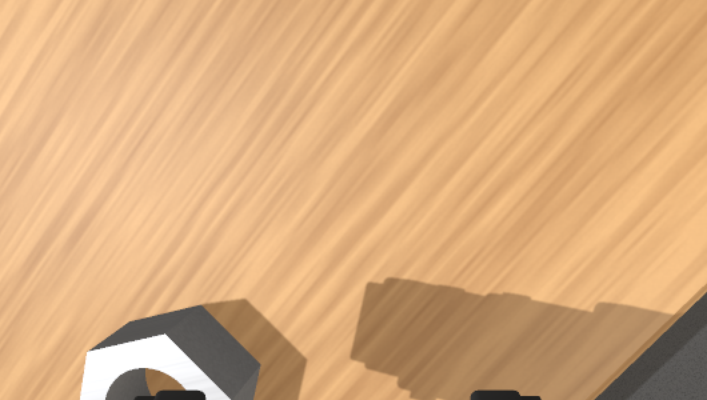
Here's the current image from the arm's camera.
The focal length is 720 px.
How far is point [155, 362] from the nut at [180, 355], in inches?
~0.2 in
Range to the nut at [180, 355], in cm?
~14.3 cm
